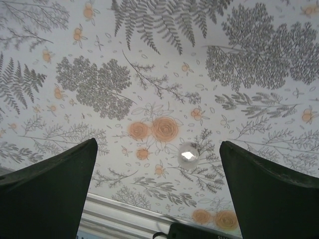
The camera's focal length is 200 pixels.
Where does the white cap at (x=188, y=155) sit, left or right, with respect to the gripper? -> right
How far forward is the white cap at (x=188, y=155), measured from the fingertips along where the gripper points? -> 0.069 meters
